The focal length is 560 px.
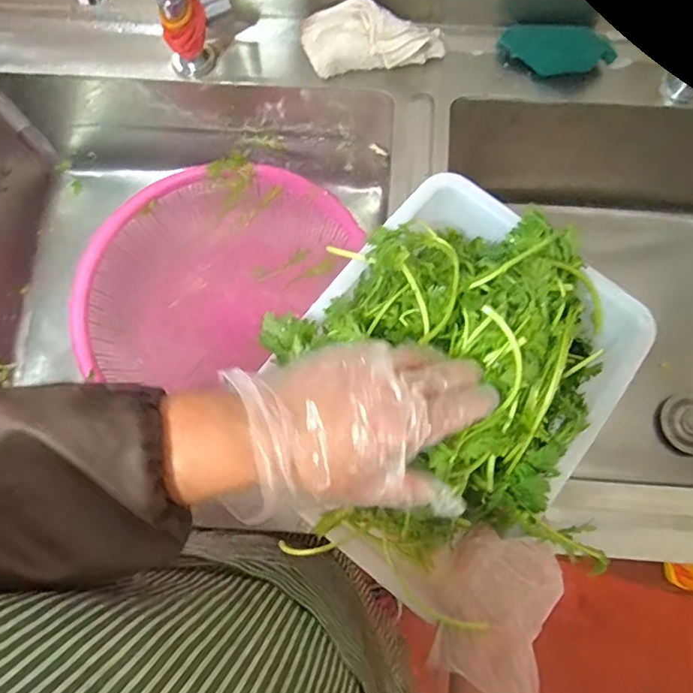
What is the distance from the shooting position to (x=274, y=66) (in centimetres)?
68.3

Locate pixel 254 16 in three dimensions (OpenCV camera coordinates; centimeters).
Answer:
(-10.6, -38.0, 64.0)

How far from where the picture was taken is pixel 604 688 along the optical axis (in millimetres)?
1217

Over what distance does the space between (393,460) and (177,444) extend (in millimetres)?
117

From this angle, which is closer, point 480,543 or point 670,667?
point 480,543

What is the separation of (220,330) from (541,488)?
0.427m

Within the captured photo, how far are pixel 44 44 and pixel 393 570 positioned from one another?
27.32 inches

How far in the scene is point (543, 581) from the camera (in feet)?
1.281

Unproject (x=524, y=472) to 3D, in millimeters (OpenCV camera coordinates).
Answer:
(139, 99, 434)

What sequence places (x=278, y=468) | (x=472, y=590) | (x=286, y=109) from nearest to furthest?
(x=278, y=468)
(x=472, y=590)
(x=286, y=109)

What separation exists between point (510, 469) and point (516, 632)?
11.9 centimetres

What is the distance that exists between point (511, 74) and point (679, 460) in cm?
60.7

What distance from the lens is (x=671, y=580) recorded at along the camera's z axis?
120.5cm

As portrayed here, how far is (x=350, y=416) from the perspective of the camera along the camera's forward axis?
30.5 cm

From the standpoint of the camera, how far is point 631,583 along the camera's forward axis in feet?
4.101

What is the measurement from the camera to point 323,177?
73.5 centimetres

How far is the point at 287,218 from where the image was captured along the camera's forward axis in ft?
2.322

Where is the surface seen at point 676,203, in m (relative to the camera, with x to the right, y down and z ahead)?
(0.493, -0.214, 0.828)

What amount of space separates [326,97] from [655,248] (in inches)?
22.18

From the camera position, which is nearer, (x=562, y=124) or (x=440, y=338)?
(x=440, y=338)

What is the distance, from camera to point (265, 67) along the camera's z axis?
0.681 m

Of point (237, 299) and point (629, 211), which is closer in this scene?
point (237, 299)

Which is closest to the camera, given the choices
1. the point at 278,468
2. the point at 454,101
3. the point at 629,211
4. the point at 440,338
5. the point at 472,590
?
the point at 278,468
